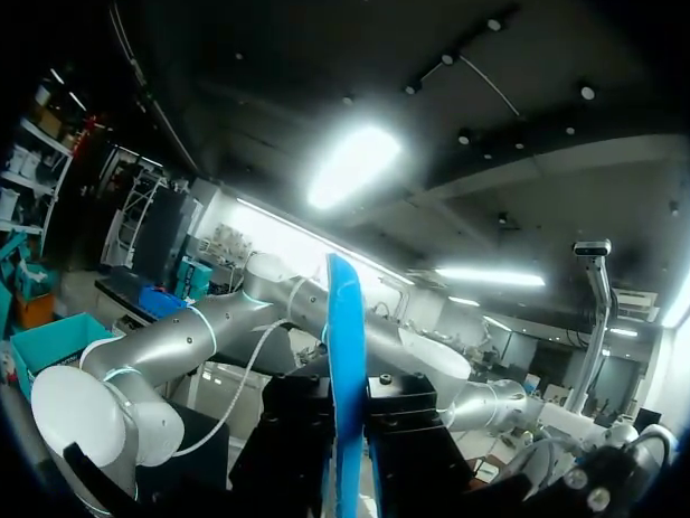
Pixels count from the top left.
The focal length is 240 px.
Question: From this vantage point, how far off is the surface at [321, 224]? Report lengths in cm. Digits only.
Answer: 538

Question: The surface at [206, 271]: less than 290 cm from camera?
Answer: Yes.

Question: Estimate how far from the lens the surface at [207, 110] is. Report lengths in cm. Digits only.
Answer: 285

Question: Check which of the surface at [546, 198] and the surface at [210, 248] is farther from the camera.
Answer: surface at [210, 248]

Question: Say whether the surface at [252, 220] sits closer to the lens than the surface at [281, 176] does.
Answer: No.

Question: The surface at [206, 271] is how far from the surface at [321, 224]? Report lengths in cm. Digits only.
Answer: 380

